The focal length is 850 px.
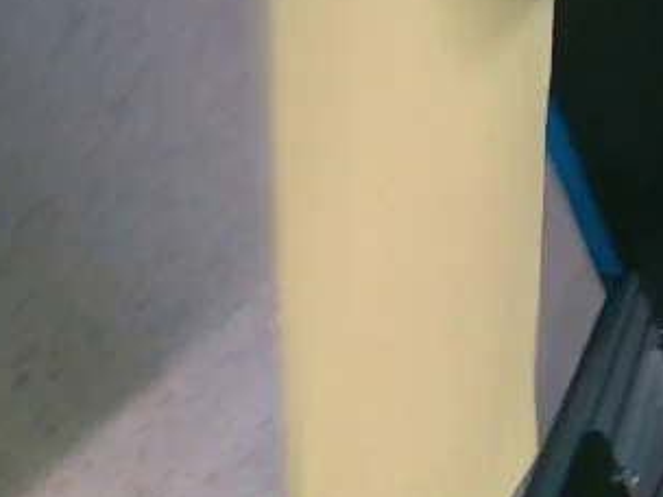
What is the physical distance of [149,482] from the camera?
27.8 centimetres

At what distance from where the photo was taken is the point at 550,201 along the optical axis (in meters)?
0.64

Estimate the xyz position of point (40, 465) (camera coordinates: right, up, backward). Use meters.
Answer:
(-0.087, -0.065, -0.247)

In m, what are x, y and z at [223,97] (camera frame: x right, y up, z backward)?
(-0.046, 0.064, -0.362)

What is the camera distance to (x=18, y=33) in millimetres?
283

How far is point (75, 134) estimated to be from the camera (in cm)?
29.1

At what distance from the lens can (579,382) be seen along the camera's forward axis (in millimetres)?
598

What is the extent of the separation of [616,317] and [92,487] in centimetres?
52.7

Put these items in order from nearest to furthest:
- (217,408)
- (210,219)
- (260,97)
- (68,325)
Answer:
1. (68,325)
2. (217,408)
3. (210,219)
4. (260,97)

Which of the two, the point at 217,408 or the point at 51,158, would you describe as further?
the point at 217,408

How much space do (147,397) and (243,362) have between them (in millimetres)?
52

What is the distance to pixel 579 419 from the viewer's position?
0.58m

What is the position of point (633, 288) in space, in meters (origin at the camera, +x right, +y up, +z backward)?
(0.259, -0.035, -0.742)

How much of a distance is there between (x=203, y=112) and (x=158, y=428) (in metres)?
0.13

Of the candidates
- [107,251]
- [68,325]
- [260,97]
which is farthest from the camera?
[260,97]

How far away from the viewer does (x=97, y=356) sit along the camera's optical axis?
10.79 inches

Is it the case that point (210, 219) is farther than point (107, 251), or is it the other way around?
point (210, 219)

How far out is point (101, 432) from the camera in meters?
0.27

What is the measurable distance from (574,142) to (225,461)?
1.691ft

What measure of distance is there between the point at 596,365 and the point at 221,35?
395mm

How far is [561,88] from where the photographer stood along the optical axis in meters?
0.72

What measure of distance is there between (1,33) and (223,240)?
0.370 ft
